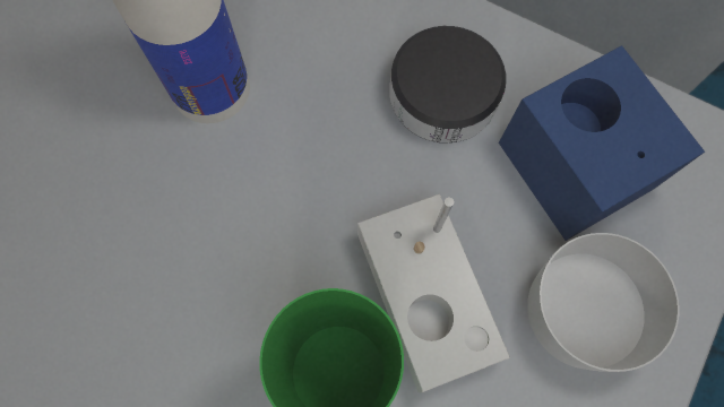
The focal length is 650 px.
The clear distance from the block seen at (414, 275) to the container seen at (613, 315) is 27 mm.
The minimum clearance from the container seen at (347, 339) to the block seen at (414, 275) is 13 mm.
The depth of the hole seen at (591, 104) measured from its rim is 36 mm.
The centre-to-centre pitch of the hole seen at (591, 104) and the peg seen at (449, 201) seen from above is 122 mm.
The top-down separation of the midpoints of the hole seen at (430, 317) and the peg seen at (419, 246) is 47 mm.
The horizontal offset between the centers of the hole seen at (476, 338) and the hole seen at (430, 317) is 32 mm.
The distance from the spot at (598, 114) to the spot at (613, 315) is 142 mm.
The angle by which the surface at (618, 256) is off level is 84°.
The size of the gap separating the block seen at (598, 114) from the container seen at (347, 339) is 154 mm.
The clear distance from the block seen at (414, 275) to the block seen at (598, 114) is 70 mm.
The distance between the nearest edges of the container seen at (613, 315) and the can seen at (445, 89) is 106 mm.
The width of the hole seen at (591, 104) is 39 mm.
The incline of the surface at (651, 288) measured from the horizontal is 85°.
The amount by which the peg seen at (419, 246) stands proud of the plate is 6 mm.
